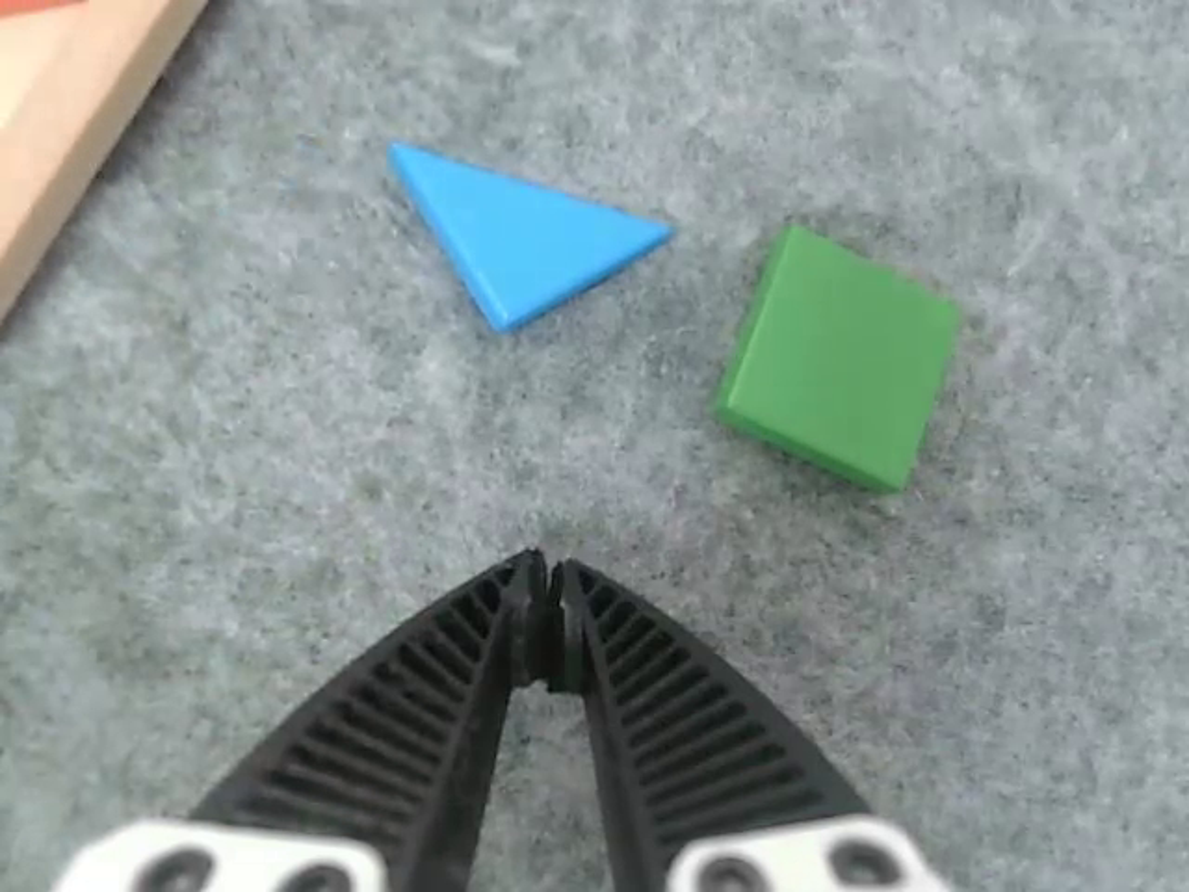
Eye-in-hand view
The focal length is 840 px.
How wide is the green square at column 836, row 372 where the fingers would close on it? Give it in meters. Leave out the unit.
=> 0.036
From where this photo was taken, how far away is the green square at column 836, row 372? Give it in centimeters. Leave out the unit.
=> 14.2
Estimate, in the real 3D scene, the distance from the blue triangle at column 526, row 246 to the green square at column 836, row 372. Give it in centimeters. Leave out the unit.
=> 5.6
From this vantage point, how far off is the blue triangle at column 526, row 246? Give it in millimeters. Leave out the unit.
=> 136
